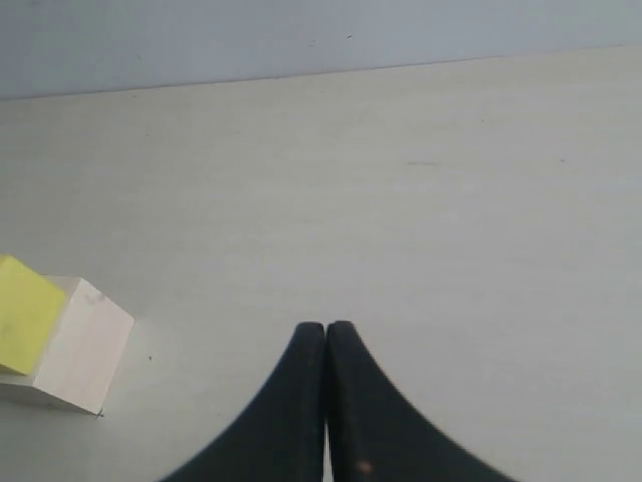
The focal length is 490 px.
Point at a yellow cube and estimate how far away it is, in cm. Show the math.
Pixel: (32, 301)
Edges: (33, 271), (33, 370)
Apparent span = 370 - 271 = 99 px
True span ≈ 6.5 cm
Distance = focal length · true span / apparent span = 490 · 6.5 / 99 = 32.2 cm
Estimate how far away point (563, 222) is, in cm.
40.7
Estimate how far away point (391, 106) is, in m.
0.522
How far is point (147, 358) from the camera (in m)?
0.413
